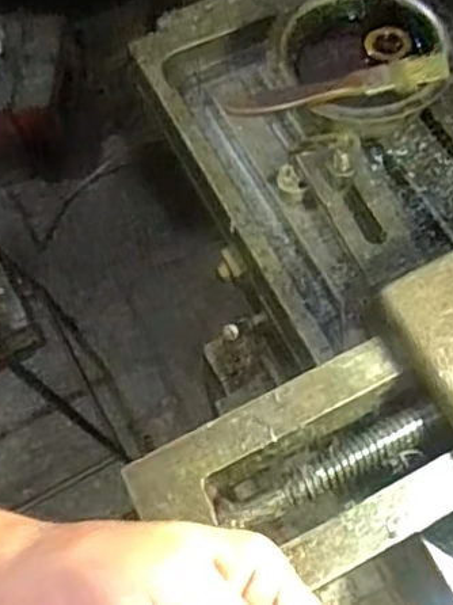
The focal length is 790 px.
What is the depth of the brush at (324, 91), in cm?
54.6
